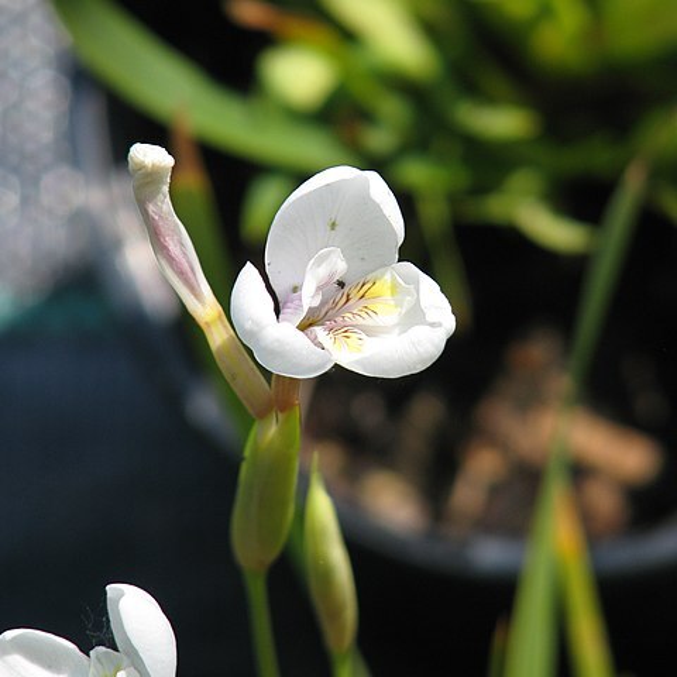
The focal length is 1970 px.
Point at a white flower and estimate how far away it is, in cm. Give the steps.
Location: (342, 285)
Endpoints: (296, 189), (384, 375)
Size in pixels = sqrt((384 - 296)^2 + (375 - 189)^2) = 206 px
Real size ≈ 3.2 cm
Distance from the camera = focal length * real size / size in pixels = 1970 * 3.2 / 206 = 30.6 cm
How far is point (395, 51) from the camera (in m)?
0.579
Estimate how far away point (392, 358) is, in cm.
29.5
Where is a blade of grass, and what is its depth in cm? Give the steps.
Location: (556, 481)
Endpoints: (543, 676), (632, 164)
Size in pixels = sqrt((632 - 543)^2 + (676 - 164)^2) = 520 px
Real size ≈ 11.1 cm
Distance from the camera = focal length * real size / size in pixels = 1970 * 11.1 / 520 = 42.1 cm
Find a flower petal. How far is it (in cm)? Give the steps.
Location: (334, 224)
Endpoints: (265, 260), (395, 199)
Size in pixels = sqrt((395 - 265)^2 + (260 - 199)^2) = 144 px
Real size ≈ 2.2 cm
Distance from the camera = focal length * real size / size in pixels = 1970 * 2.2 / 144 = 30.1 cm
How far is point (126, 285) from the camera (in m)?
0.582
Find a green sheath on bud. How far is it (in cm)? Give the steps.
Location: (329, 569)
Endpoints: (313, 461), (343, 653)
Size in pixels = sqrt((343 - 313)^2 + (653 - 461)^2) = 194 px
Real size ≈ 3.3 cm
Distance from the camera = focal length * real size / size in pixels = 1970 * 3.3 / 194 = 33.5 cm
